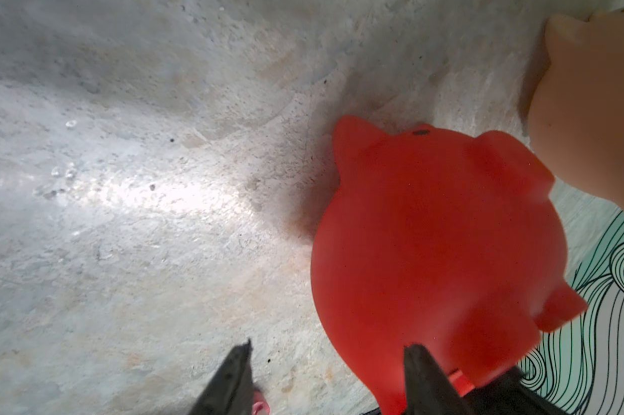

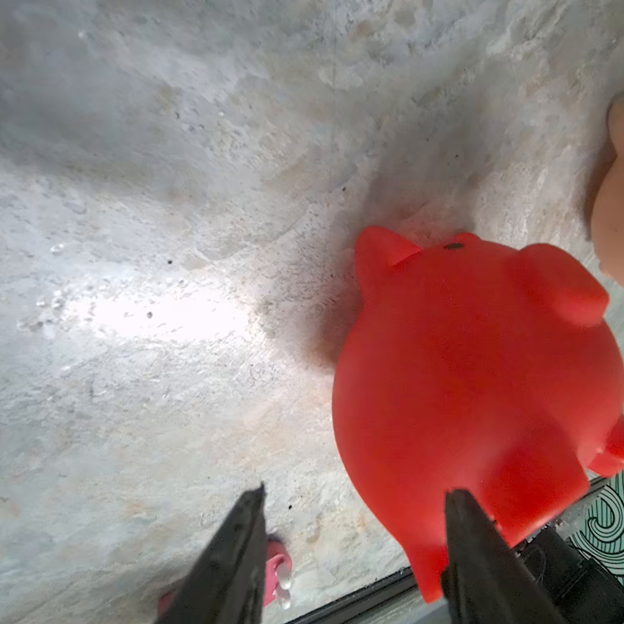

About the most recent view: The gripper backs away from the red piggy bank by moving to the left.
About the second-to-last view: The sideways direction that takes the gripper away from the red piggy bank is left.
